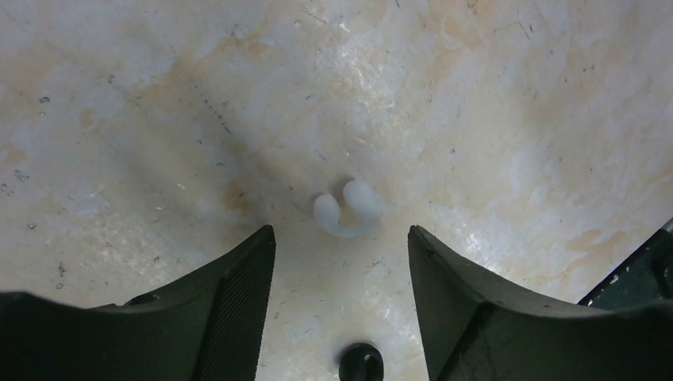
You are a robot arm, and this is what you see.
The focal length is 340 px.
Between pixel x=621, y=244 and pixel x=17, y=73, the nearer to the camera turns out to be pixel x=17, y=73.
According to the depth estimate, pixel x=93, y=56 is 11.7 centimetres from the camera.
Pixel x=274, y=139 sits 14.3 centimetres from the camera.
